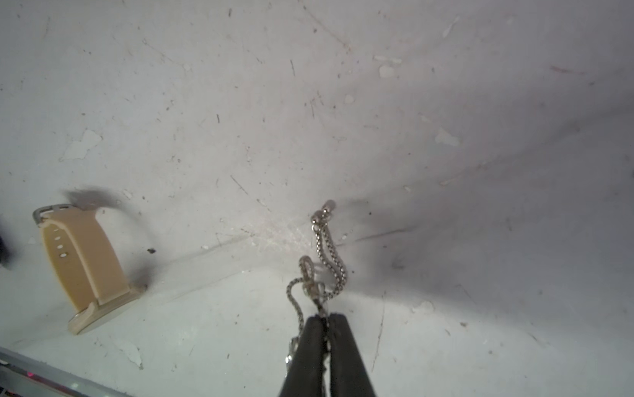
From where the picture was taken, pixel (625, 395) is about 4.3in away.
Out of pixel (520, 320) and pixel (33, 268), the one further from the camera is pixel (33, 268).
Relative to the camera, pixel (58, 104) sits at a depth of 6.2in.
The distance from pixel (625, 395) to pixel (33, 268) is 13.8in.
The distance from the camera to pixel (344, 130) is 4.5in.
